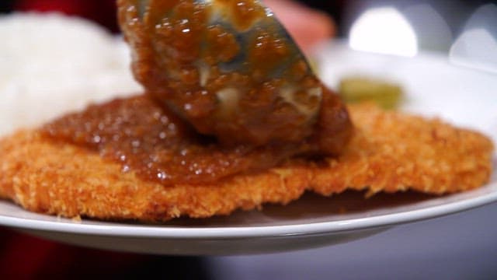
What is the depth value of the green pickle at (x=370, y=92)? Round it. Roughly 41 centimeters.
